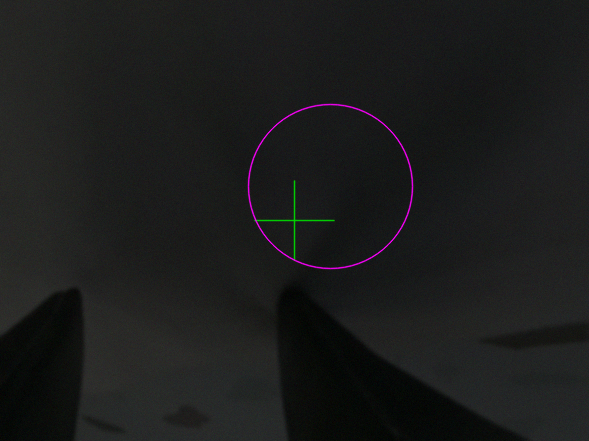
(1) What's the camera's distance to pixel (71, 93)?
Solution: about 11.0 centimetres
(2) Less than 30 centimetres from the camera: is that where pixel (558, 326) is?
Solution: yep
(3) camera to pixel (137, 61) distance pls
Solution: about 10.4 centimetres
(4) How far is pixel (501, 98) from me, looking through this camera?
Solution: about 10.3 centimetres
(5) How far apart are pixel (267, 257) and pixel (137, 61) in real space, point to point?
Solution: about 4.8 centimetres
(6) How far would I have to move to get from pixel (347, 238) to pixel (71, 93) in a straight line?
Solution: about 5.2 centimetres
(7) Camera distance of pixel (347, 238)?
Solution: about 13.3 centimetres
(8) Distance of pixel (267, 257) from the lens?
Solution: about 13.9 centimetres
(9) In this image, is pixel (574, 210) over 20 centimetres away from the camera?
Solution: nope
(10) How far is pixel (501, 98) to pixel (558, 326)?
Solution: about 5.9 centimetres
